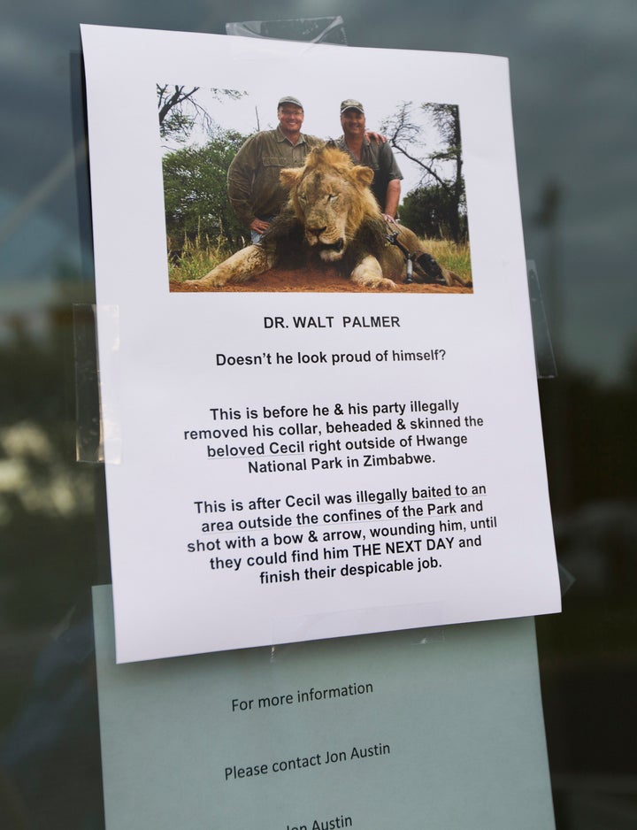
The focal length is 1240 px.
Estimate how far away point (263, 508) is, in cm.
56.1
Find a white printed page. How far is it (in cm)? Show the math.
Location: (308, 375)
Edge pixels: (246, 39), (356, 632)
Span in the image = sqrt((356 - 246)**2 + (632 - 39)**2) = 603 px
Physical span ~ 28.0 cm
Distance from the camera = focal length * physical span / span in the image = 1240 * 28.0 / 603 = 57.6 cm
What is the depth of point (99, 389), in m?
0.556
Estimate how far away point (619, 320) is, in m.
0.648
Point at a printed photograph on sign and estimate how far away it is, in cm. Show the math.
Location: (310, 195)
Edge pixels: (165, 179), (464, 213)
Span in the image = sqrt((464 - 165)**2 + (213 - 179)**2) = 301 px
Physical span ~ 14.4 cm
Distance from the camera = focal length * physical span / span in the image = 1240 * 14.4 / 301 = 59.3 cm
